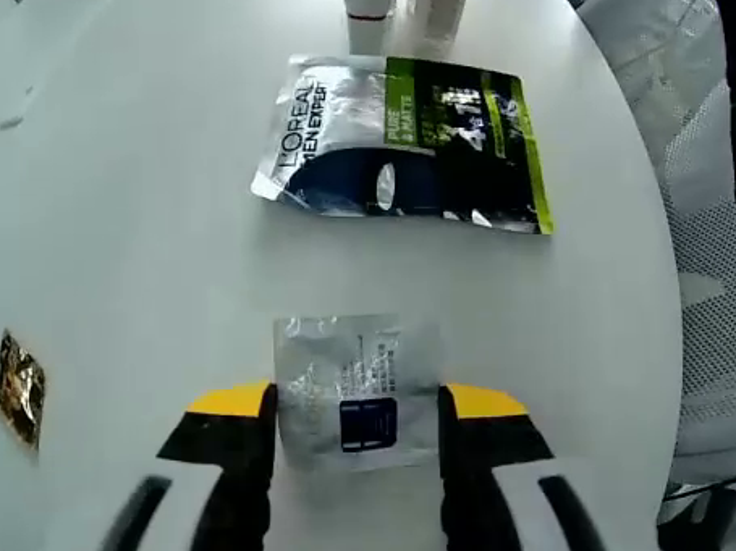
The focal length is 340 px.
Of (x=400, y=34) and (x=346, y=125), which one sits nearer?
(x=346, y=125)

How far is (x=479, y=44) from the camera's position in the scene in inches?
8.12

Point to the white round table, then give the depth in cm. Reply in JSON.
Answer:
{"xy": [143, 170], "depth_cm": 16.5}

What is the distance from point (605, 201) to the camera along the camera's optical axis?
17.7cm

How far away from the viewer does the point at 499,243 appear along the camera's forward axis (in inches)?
6.51

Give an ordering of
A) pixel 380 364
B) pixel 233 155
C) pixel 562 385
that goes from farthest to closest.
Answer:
pixel 233 155
pixel 562 385
pixel 380 364

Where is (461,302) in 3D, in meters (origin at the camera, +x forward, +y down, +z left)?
(0.157, 0.014, -0.044)

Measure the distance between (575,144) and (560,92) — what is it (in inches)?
1.96

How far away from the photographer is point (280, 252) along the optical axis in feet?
0.518

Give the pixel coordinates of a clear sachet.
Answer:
[353, 393]

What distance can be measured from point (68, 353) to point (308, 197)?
16.7cm

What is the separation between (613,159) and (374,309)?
0.200 metres

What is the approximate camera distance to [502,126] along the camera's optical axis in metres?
0.181

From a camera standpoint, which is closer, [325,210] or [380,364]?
[380,364]

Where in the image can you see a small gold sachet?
(18, 388)

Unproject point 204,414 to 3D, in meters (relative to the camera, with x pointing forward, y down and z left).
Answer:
(0.083, 0.041, 0.045)

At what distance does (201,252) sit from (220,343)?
46 mm

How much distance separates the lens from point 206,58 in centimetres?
19.1

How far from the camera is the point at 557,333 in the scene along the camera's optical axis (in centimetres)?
15.6

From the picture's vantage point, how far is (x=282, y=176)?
165mm
